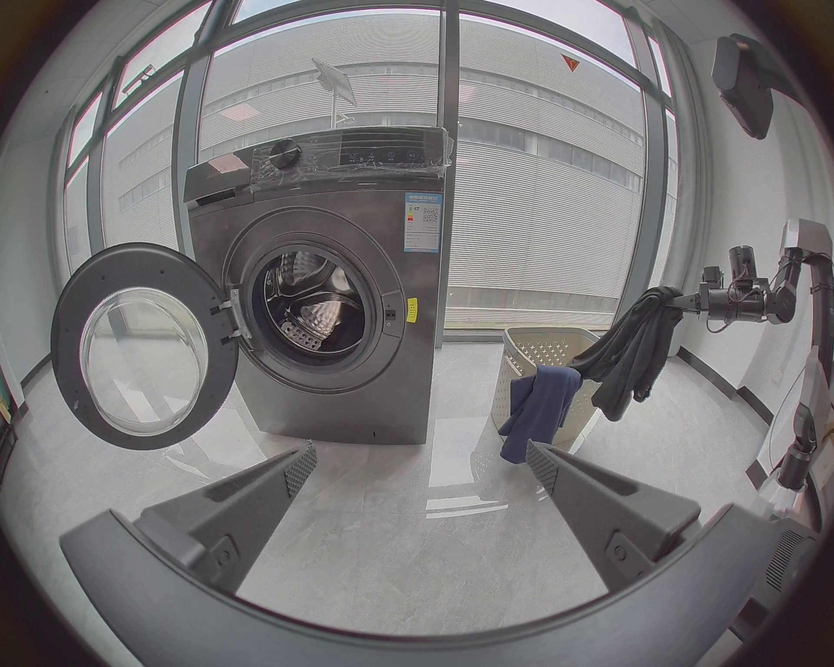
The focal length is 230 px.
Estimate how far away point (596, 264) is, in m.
1.23
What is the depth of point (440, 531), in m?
0.46
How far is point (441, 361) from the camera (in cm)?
116.7
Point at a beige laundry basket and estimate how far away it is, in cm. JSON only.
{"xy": [528, 346], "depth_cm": 75.5}
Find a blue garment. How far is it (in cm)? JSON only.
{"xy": [540, 399], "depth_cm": 50.7}
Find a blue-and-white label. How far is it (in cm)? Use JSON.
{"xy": [424, 207], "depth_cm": 37.9}
